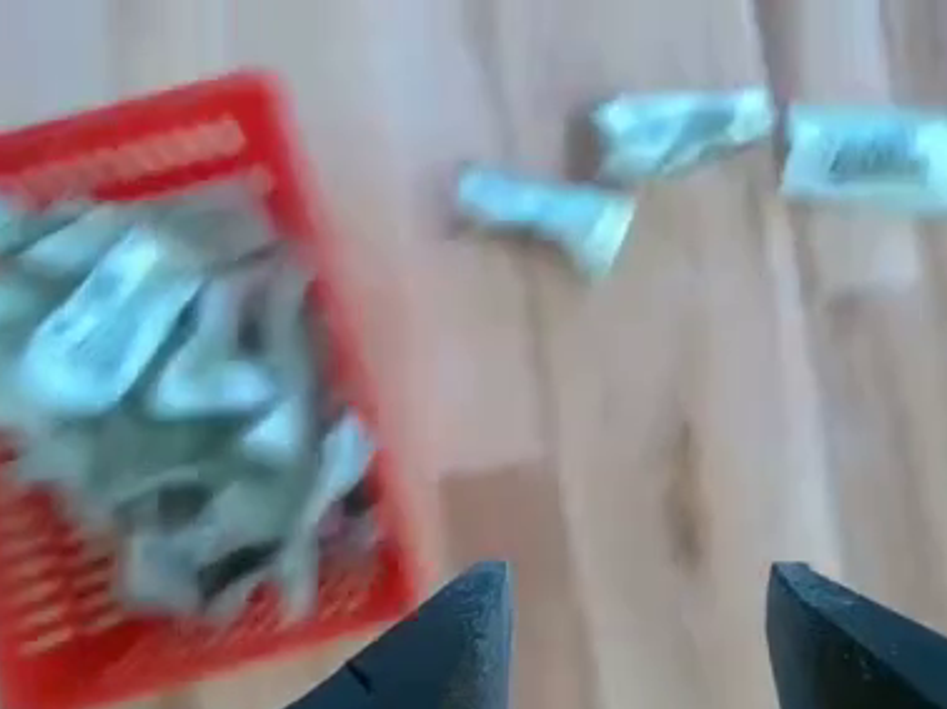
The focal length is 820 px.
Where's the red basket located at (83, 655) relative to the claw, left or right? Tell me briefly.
Left!
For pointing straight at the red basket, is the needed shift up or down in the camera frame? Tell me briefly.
The gripper should go down.
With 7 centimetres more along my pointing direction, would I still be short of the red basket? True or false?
True.
